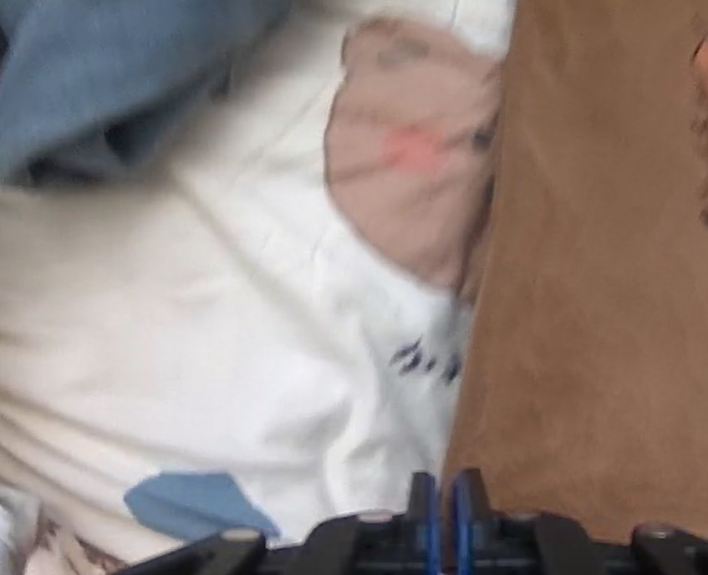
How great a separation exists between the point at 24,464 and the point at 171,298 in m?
0.11

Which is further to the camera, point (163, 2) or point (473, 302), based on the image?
point (473, 302)

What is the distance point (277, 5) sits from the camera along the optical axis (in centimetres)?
26.7

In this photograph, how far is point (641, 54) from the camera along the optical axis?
1.283 ft

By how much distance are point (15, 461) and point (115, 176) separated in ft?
0.48

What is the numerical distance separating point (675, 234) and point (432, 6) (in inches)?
8.51

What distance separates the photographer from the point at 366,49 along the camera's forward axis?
34.4 cm

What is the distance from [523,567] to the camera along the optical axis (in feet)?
0.29

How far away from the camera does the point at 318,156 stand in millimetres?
319

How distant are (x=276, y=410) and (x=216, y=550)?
7.93 inches

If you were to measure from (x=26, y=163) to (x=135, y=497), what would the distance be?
154mm

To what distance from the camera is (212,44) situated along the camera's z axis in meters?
0.24

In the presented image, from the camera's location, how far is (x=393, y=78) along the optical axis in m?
0.34

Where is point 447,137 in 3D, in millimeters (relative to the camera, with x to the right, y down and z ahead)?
(51, -86, 339)

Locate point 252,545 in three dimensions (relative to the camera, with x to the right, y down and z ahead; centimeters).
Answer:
(-1.7, 3.9, 8.9)

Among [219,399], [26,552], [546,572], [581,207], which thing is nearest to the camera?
[546,572]

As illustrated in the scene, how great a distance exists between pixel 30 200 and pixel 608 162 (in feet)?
1.09

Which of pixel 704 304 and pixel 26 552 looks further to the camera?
pixel 704 304

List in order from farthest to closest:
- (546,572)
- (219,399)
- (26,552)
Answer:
(219,399) → (26,552) → (546,572)

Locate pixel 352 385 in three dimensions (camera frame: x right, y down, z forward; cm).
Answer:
(-0.1, 4.8, 29.9)

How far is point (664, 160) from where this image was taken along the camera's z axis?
377 mm

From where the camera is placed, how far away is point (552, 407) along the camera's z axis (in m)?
0.32

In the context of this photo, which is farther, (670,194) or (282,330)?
(670,194)
